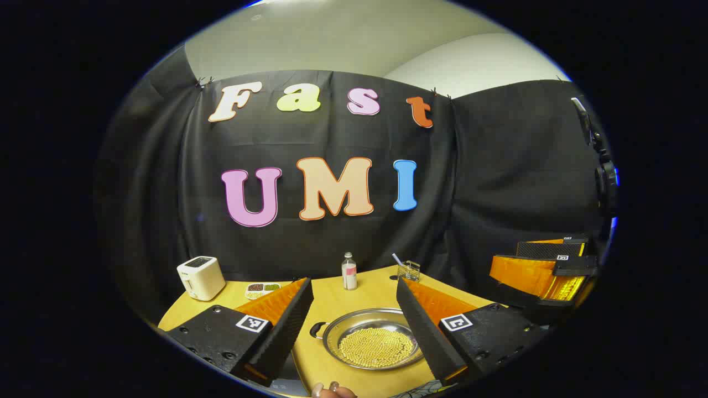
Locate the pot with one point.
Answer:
[373, 345]

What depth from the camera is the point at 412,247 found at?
2.956 feet

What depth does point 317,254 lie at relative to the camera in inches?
30.65

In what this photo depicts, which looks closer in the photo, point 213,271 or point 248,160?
point 213,271

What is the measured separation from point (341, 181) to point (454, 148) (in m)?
0.75

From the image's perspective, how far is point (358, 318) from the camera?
0.37 meters

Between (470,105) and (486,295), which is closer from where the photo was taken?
(486,295)

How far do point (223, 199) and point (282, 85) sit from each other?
740 mm

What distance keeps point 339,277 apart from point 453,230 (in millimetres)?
718

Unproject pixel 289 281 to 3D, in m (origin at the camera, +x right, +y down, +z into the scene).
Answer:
(-0.306, 0.419, 0.721)

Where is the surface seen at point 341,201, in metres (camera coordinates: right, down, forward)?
(-0.060, -0.009, 0.787)

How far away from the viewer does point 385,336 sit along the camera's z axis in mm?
324

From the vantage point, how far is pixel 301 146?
742mm

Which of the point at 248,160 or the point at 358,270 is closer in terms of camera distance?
the point at 248,160

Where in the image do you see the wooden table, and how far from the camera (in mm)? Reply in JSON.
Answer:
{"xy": [331, 298], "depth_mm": 582}

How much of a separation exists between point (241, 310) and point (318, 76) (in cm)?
112.6

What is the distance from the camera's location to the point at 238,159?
2.215 feet

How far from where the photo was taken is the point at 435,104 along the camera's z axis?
0.91 meters

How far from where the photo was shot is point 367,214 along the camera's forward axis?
832 millimetres
